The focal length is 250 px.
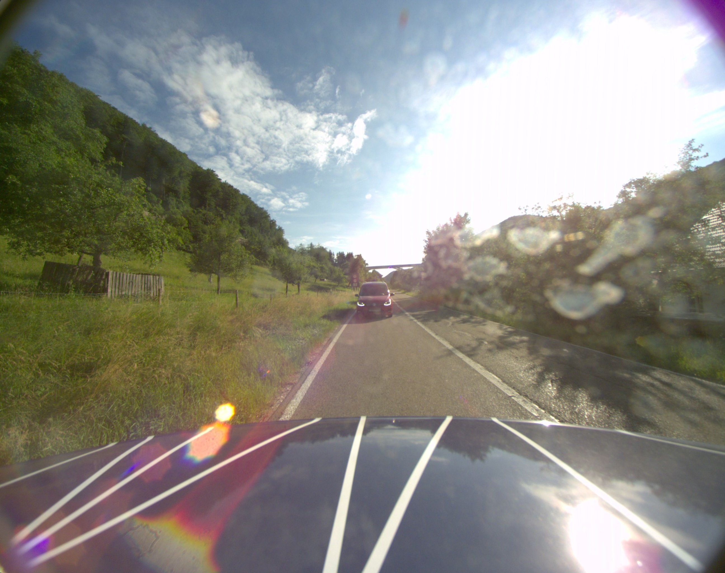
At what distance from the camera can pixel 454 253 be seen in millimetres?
25009

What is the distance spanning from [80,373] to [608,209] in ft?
74.6

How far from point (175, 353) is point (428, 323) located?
8.67 meters

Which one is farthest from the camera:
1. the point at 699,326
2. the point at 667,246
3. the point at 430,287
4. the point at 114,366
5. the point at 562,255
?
the point at 430,287

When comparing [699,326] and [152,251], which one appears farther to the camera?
[152,251]

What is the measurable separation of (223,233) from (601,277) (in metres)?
20.1

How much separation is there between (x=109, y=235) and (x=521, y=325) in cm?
1525

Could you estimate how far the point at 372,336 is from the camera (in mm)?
8531

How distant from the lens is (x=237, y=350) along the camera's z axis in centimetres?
588

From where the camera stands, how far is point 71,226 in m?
7.88

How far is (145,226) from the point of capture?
28.4 feet

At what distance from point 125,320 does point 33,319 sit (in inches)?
51.1

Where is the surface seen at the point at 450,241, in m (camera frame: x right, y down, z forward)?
(8.35, -4.60, 24.52)

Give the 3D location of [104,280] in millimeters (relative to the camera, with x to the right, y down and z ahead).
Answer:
(-8495, -287, 8333)

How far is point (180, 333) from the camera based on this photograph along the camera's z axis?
5.28 meters

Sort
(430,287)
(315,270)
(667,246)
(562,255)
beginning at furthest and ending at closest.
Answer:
1. (315,270)
2. (430,287)
3. (667,246)
4. (562,255)

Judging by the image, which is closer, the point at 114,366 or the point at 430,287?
the point at 114,366

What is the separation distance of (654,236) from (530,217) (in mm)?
6000

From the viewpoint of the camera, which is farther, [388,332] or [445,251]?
[445,251]

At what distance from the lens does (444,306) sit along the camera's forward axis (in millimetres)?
18082

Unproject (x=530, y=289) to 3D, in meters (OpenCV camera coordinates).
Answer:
(7.28, 0.02, 11.10)

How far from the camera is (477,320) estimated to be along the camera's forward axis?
37.4ft

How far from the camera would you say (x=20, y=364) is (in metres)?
3.52
